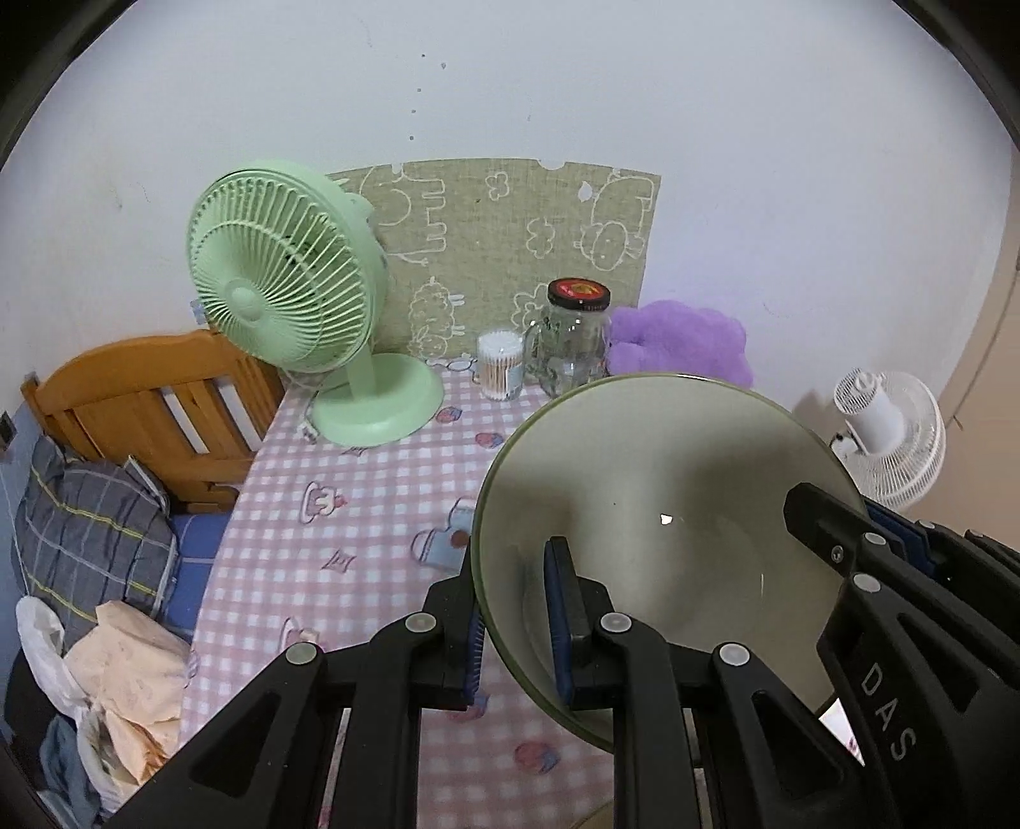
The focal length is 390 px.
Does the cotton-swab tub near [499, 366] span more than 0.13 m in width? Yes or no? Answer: No
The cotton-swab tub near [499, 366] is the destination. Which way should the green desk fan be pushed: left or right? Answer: Right
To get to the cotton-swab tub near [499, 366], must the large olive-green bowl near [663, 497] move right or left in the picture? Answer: Left
